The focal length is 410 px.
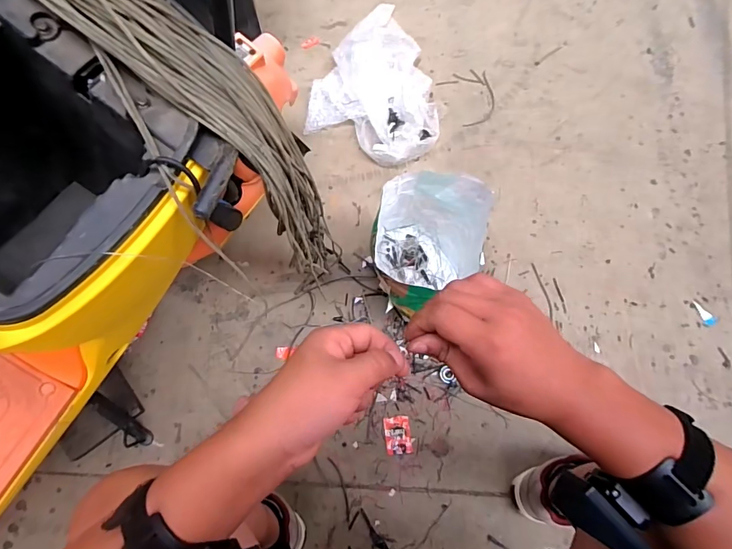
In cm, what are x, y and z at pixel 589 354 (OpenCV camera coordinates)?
(46.6, 16.8, 88.7)

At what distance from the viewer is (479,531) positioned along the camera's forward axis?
76.3cm

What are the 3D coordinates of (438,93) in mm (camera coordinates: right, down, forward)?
(189, -480, 1127)

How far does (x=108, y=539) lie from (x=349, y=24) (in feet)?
4.281

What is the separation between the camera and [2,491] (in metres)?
0.571

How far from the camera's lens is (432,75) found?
115.9 cm

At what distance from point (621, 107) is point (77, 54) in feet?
3.996

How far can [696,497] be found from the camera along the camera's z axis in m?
0.272

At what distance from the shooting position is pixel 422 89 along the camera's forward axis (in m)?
1.102

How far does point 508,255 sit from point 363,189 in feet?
1.225

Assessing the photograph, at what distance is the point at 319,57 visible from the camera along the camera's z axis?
1.155m

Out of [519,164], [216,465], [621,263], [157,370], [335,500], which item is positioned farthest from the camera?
[519,164]

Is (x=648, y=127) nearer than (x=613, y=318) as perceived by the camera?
No

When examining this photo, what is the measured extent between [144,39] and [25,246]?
40.3cm

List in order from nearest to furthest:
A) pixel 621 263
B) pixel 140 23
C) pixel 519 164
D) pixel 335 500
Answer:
pixel 140 23
pixel 335 500
pixel 621 263
pixel 519 164

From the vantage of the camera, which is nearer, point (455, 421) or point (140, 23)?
point (140, 23)

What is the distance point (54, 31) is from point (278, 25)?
95.6 cm

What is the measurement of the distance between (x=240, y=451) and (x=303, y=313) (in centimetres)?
66.1

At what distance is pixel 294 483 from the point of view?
76.8cm

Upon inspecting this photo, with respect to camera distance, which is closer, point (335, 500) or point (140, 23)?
point (140, 23)

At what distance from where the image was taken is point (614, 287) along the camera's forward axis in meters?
0.934

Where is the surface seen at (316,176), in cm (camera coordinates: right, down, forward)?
(-12.4, -24.0, 101.6)

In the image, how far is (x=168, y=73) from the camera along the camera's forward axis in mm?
383
